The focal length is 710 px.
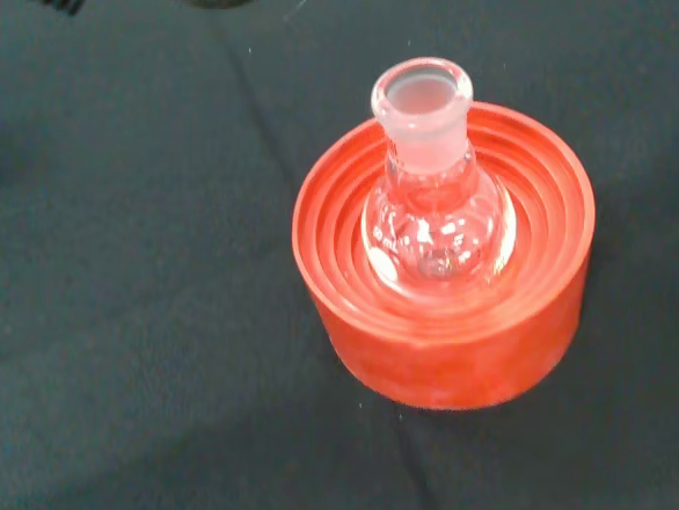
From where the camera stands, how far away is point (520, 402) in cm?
23.3

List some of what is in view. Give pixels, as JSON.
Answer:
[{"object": "red ribbed ring stand", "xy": [446, 344]}, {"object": "small clear round-bottom flask", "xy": [436, 209]}]

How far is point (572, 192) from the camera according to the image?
219 mm

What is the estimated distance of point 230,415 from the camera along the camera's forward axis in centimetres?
25.1

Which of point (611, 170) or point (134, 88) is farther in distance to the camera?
point (134, 88)

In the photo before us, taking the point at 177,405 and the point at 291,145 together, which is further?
the point at 291,145

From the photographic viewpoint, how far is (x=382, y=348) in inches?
8.18

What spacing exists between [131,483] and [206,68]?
21.2cm

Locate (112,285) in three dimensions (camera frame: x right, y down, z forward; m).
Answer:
(-0.093, 0.013, 0.295)

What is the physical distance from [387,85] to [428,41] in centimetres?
16.9

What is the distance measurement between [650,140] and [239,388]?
0.190m

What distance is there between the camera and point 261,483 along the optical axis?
9.25 inches

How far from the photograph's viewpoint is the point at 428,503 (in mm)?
221

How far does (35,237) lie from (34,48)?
5.58 inches

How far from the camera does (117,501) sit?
0.791 ft

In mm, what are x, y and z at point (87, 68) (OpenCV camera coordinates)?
(-134, -100, 384)

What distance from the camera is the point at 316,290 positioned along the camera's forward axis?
21.6cm

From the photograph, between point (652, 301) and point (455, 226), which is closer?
point (455, 226)
